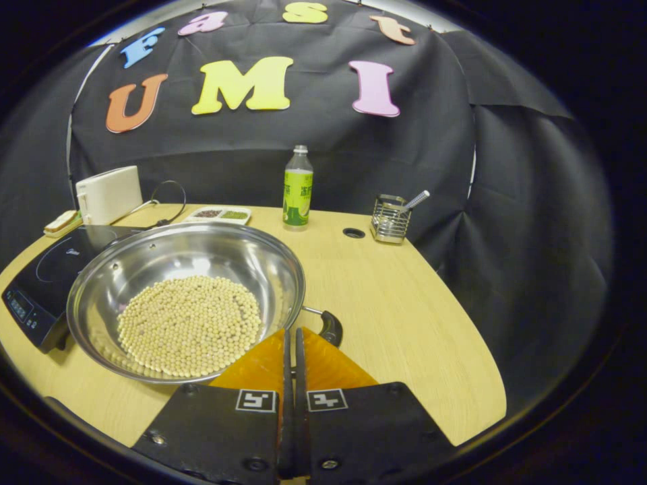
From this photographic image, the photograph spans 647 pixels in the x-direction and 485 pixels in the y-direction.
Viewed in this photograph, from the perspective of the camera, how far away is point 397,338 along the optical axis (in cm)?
23.9

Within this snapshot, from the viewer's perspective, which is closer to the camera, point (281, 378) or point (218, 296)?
point (281, 378)

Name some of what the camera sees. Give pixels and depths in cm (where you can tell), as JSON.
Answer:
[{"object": "handle", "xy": [328, 327]}, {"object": "pot", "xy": [187, 300], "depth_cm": 22.5}]

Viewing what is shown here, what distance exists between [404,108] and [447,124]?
7.79 inches

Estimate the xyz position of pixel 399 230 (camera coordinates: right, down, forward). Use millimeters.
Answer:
(178, -31, 485)

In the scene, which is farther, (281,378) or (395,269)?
(395,269)

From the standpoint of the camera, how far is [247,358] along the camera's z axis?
9.8cm

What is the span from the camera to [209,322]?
204 millimetres

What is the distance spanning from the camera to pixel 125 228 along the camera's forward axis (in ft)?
1.012

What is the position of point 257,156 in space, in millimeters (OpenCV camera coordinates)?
(-211, -332, 657)

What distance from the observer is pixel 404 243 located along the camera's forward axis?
1.674ft

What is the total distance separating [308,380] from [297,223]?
43.2cm

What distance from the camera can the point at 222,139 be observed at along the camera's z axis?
0.615m

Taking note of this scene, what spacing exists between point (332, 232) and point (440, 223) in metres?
0.571

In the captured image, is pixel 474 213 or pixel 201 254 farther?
pixel 474 213

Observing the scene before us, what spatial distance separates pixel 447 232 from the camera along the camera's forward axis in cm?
84.6

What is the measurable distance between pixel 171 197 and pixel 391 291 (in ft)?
2.662

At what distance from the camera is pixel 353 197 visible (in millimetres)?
765
